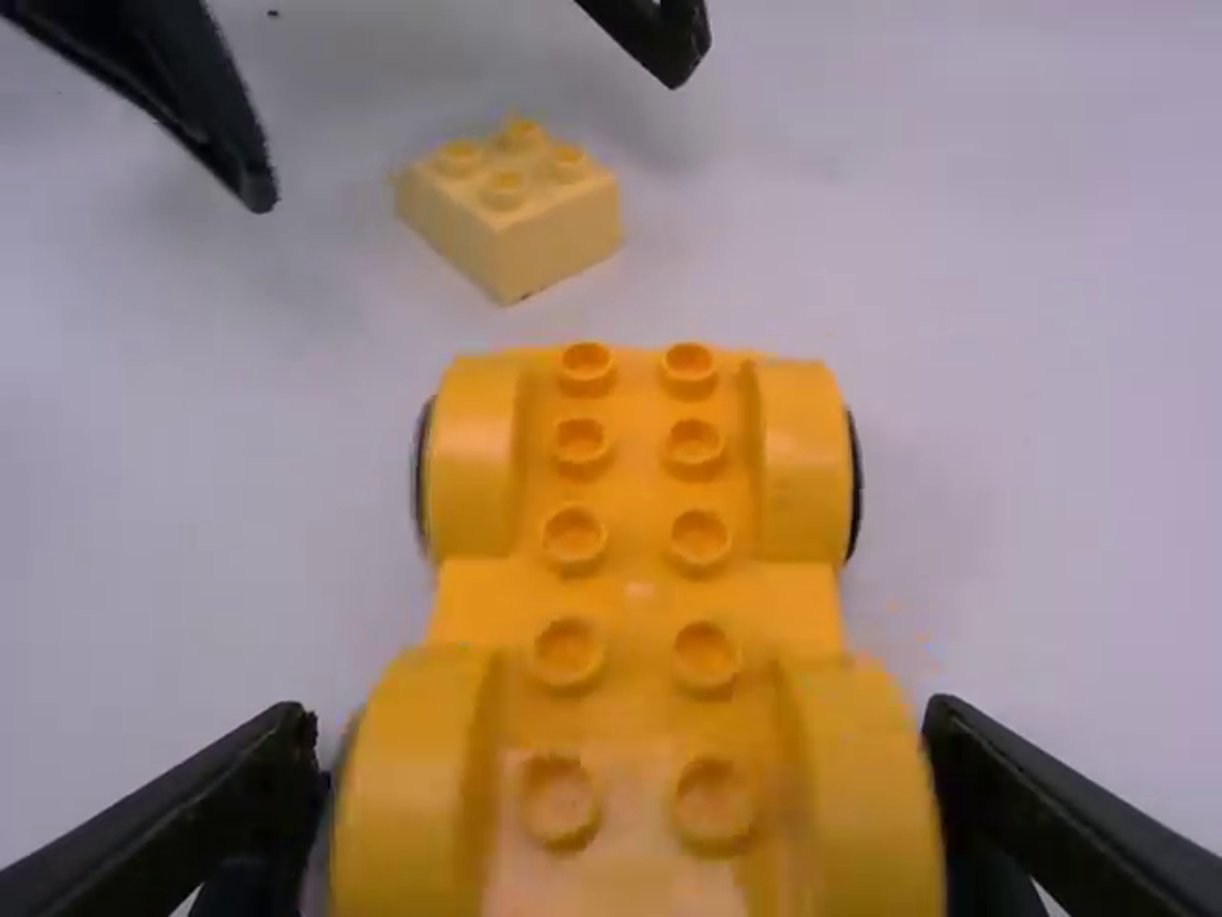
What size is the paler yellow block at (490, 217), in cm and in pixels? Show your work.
True span ~ 4.3 cm
Edges: (432, 245), (599, 166)
Span in the image = sqrt((599 - 432)**2 + (245 - 166)**2) = 185 px
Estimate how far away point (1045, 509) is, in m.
0.13
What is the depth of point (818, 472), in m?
0.10
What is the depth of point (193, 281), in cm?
17.4
